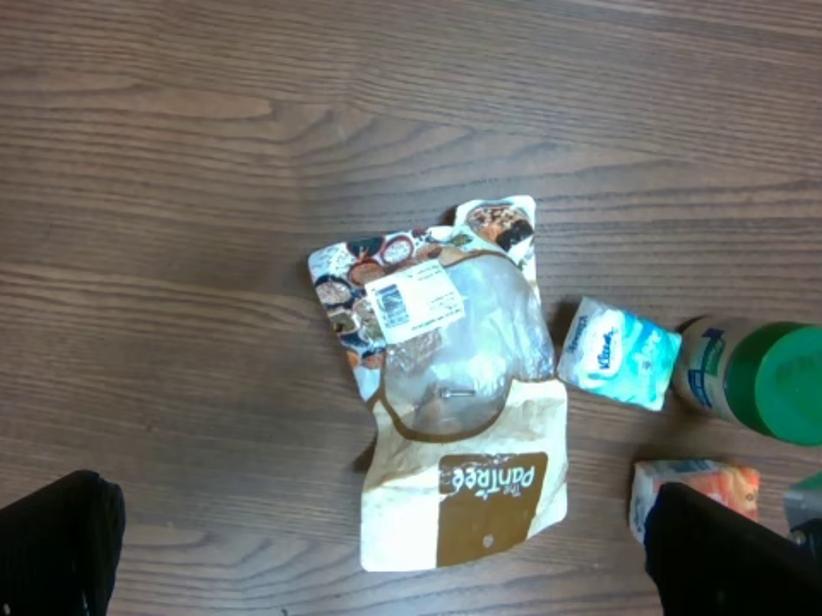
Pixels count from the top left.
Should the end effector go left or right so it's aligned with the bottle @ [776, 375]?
right

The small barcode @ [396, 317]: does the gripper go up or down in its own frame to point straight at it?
down

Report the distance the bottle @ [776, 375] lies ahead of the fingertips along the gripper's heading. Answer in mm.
about 177 mm

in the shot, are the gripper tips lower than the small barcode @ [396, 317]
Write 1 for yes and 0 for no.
1

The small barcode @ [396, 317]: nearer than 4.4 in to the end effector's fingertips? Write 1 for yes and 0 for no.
0

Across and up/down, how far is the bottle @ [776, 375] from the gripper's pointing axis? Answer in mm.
211 mm to the right, 88 mm down

